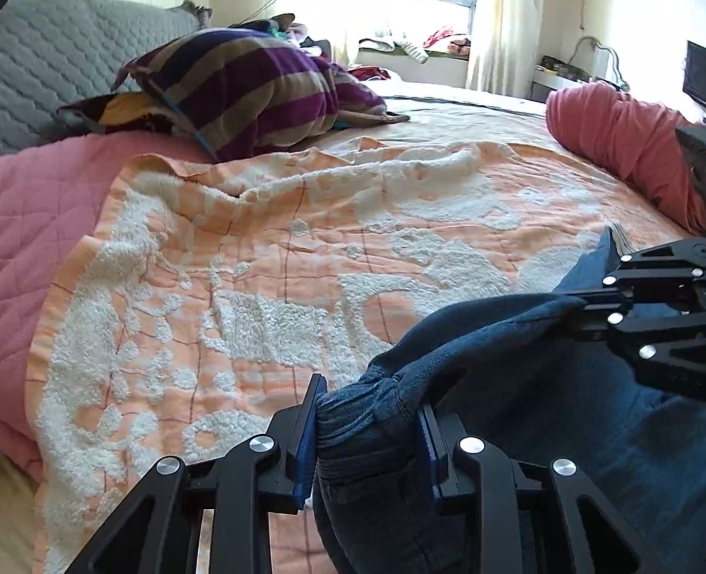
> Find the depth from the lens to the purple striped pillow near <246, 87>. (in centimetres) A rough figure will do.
approximately 39 cm
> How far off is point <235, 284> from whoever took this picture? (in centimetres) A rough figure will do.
approximately 28 cm
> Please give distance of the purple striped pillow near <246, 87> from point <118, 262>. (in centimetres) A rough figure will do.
approximately 34 cm
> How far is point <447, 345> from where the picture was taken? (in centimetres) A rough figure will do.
approximately 11 cm
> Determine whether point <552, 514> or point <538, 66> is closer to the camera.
point <552, 514>
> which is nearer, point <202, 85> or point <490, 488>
point <490, 488>
